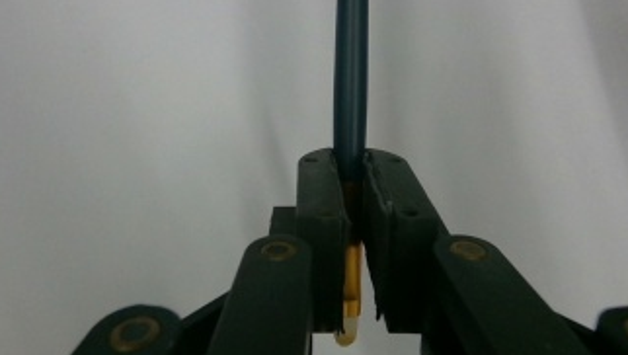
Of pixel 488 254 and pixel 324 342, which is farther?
pixel 324 342

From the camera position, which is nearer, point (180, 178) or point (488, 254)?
point (488, 254)

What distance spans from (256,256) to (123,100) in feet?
0.338

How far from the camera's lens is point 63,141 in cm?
14.4

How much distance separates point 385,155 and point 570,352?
0.052 meters

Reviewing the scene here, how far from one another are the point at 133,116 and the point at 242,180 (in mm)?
44

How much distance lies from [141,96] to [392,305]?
0.113 metres

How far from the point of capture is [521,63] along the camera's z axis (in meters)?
0.152

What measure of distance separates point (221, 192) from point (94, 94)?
0.055 meters

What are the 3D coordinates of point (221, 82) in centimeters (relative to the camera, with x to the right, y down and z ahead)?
(-3.2, -3.3, 14.6)

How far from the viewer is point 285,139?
5.88 inches

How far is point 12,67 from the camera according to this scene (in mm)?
141

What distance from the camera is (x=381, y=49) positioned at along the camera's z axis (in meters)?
0.149

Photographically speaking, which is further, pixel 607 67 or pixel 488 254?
pixel 607 67

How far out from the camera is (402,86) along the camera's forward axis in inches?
5.92

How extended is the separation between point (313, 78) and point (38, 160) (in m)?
0.099

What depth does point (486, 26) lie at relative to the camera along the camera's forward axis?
0.494ft

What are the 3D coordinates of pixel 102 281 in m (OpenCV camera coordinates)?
(-0.074, 0.036, 0.149)

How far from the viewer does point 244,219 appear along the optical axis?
0.150 metres

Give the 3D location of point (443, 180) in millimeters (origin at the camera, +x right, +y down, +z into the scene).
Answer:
(47, 1, 154)

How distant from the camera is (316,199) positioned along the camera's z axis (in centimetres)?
7.7
